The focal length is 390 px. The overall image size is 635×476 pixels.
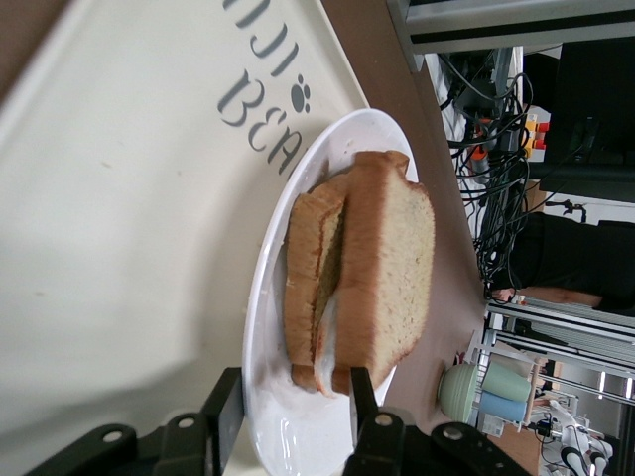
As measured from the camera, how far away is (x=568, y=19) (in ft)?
0.883

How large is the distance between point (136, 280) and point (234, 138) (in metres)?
0.074

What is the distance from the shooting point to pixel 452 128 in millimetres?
540

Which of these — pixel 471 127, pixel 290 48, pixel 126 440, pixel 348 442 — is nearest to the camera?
pixel 126 440

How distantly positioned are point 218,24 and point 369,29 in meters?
0.157

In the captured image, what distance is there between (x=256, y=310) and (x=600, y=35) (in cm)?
31.0

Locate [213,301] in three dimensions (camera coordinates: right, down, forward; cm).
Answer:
(-4.8, 2.7, 17.4)

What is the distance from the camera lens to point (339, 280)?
0.596 ft

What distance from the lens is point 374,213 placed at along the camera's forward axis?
0.177 meters

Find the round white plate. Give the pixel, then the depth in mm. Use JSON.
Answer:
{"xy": [289, 427], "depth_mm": 213}

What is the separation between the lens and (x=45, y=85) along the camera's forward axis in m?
0.105

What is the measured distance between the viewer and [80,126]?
0.377ft

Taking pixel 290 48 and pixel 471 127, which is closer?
pixel 290 48

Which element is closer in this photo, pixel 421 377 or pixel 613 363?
pixel 421 377

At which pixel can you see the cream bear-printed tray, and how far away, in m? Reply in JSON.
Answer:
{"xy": [130, 197], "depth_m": 0.133}

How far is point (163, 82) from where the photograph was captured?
0.449 ft

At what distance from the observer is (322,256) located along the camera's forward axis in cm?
17.6

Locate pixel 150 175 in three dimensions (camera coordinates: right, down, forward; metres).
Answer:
(-0.061, -0.024, 0.138)

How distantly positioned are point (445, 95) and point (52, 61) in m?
0.454
